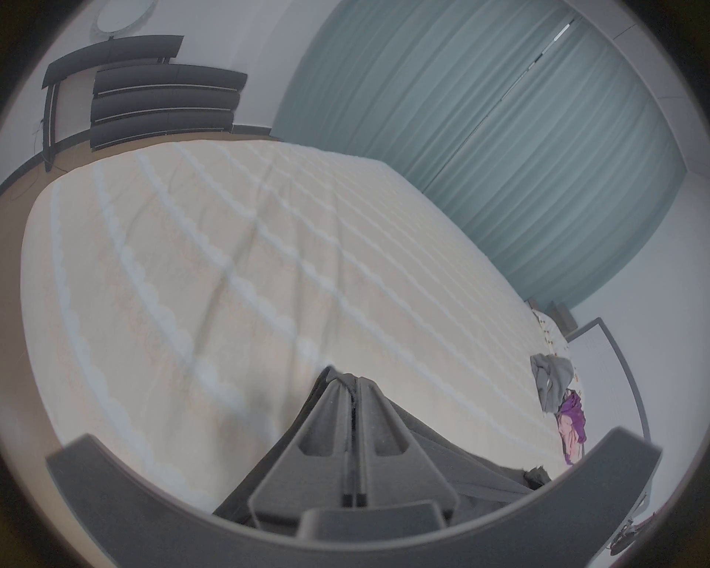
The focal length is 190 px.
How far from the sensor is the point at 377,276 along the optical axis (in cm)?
29.7

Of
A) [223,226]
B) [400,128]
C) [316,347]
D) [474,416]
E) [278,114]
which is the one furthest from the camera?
[278,114]

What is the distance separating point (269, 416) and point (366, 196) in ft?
1.70

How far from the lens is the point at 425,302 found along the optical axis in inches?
12.96

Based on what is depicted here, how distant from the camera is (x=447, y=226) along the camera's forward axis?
865mm

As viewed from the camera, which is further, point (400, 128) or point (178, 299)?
point (400, 128)

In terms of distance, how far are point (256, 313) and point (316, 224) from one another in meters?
0.18

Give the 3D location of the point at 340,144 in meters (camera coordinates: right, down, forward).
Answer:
(-0.112, -1.188, 1.418)

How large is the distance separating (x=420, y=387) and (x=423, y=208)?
31.54 inches

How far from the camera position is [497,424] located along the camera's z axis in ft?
0.78

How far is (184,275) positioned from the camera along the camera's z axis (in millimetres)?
144

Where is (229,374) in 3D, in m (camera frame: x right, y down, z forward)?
(-0.096, 0.069, 0.125)

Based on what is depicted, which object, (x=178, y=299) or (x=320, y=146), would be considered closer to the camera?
(x=178, y=299)

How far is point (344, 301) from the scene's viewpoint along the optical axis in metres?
0.23

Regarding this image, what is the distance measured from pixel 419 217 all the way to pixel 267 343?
0.66m

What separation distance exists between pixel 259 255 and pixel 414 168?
57.84 inches

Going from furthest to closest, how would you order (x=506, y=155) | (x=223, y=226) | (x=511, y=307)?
(x=506, y=155), (x=511, y=307), (x=223, y=226)

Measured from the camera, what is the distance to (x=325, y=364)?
17.4cm

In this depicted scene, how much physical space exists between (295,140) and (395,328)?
6.795 feet

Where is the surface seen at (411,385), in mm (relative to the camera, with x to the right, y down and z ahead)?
(69, 122, 209)

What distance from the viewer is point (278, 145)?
0.44m

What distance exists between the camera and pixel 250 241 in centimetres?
20.8

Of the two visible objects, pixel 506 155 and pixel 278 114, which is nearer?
pixel 506 155
